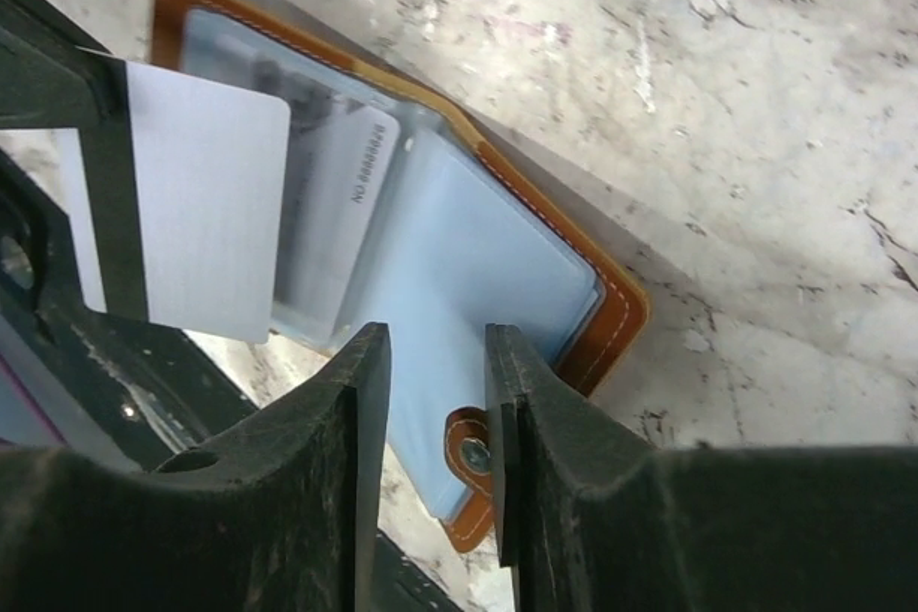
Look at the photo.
(1) depth from camera for the card holder
Solution: 17.1 cm
(2) Not the pixel distance, the real one: how far is the card holder seen at x=444, y=252 from the white credit card seen at x=171, y=208?
Solution: 6.9 cm
(3) Please work out how wide the white credit card seen at x=171, y=208 is.
Solution: 5.4 cm
